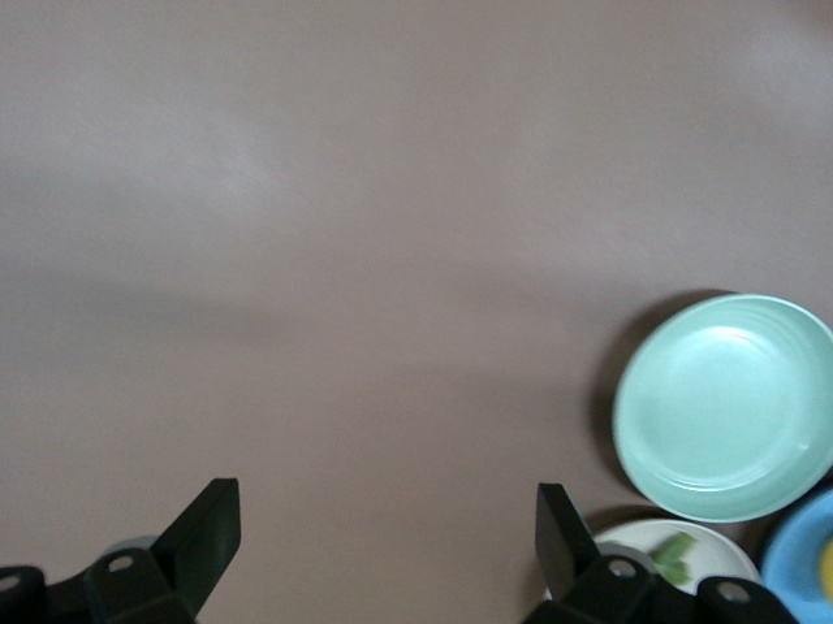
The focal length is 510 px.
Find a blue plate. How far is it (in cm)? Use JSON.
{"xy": [724, 406], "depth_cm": 42.3}
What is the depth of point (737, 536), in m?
0.451
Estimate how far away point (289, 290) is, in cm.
40.7
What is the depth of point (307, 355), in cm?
41.7
